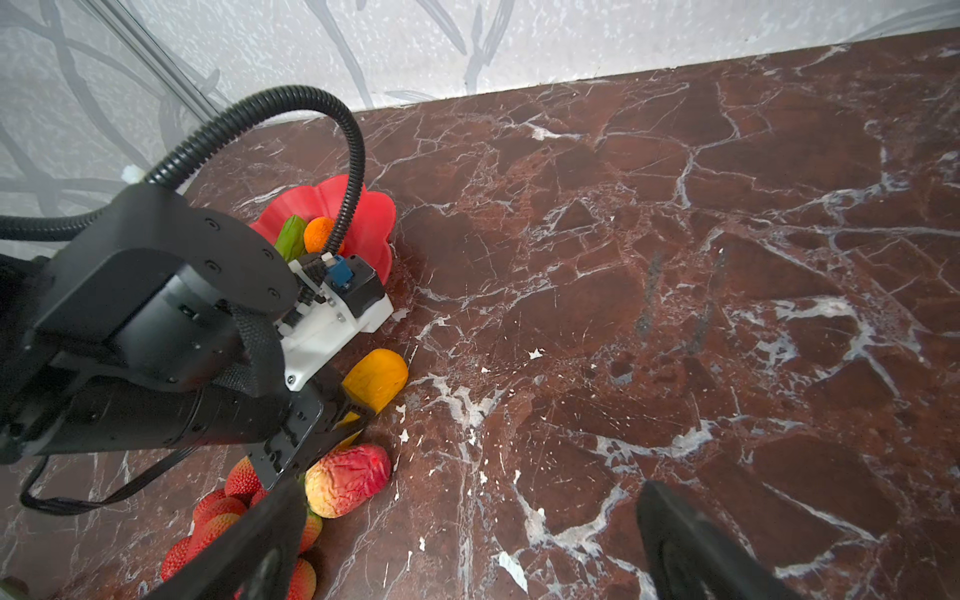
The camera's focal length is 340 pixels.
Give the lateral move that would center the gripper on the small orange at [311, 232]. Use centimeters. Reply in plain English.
Estimate: 18.6 centimeters to the left.
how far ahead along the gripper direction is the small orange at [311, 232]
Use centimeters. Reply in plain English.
Around 34.7 centimeters forward.
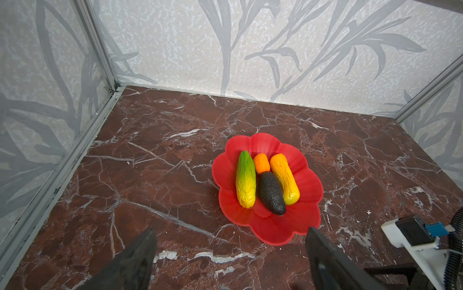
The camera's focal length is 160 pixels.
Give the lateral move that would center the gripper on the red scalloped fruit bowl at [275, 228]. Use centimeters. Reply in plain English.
Estimate: 9.3 centimeters to the right.
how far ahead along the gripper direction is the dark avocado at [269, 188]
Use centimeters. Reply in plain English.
Around 21.3 centimeters forward.
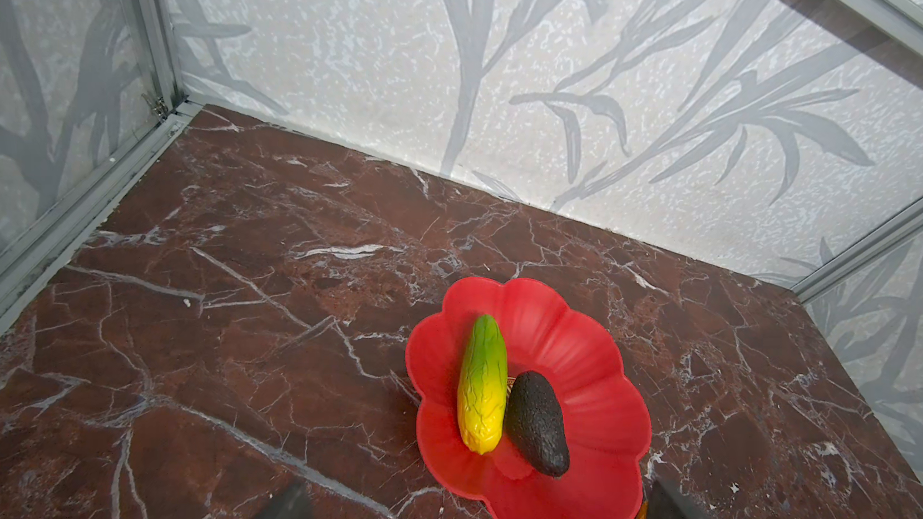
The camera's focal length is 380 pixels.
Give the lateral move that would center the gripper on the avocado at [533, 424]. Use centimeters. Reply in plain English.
Estimate: 5.4 centimeters to the right.
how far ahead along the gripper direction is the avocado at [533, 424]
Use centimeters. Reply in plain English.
Around 19.2 centimeters forward.
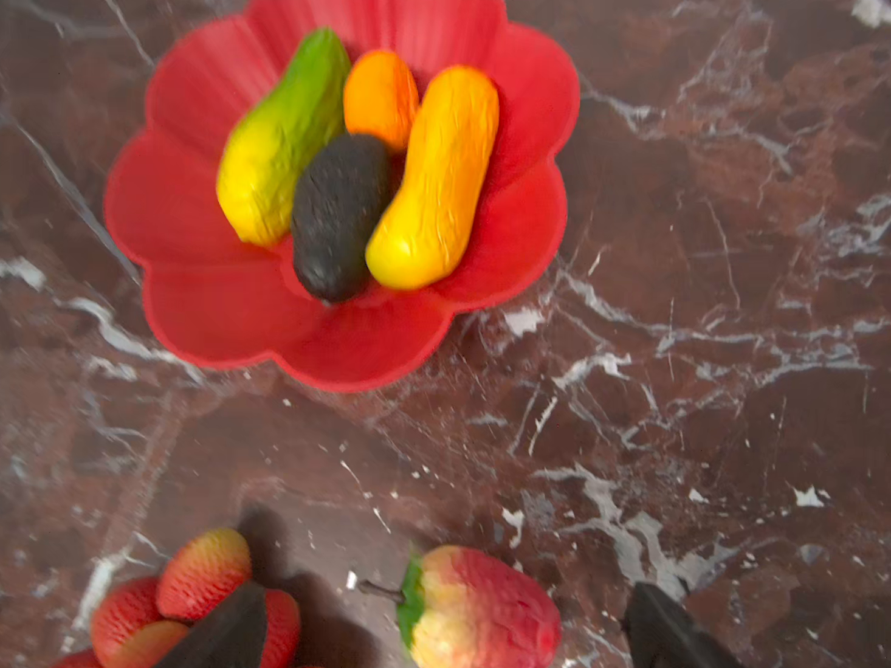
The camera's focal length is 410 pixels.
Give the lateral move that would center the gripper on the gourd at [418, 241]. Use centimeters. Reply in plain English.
Estimate: 0.9 centimeters to the left.
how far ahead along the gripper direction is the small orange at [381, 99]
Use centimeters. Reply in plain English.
Around 21.0 centimeters forward.
